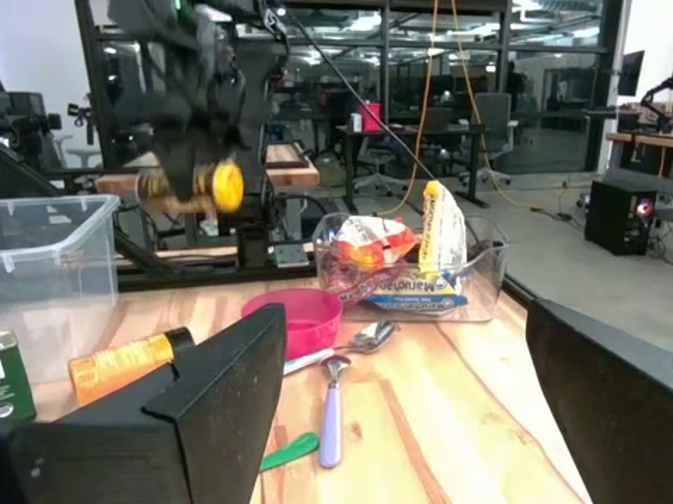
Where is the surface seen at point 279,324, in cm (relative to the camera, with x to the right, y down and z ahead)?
(-1.2, 1.6, 10.0)

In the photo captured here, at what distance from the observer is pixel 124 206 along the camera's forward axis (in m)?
1.70

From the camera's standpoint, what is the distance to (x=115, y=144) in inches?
79.27

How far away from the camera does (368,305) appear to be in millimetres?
621

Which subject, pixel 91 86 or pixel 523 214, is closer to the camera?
pixel 91 86

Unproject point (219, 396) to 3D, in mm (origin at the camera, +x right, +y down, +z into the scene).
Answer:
(-18, 22, 71)

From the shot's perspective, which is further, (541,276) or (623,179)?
(623,179)

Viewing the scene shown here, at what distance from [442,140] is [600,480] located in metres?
5.02

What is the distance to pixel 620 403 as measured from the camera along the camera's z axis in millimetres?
69

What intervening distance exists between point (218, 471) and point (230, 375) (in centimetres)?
1.4

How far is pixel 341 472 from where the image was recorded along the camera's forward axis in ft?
1.20

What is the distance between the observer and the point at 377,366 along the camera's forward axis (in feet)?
1.66

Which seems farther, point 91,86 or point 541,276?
point 541,276

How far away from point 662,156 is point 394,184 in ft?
8.78

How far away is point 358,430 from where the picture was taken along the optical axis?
1.342ft

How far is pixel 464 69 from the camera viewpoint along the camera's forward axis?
448.5cm

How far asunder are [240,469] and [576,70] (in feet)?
18.95

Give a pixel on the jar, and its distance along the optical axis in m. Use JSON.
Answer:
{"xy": [227, 188], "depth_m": 0.529}
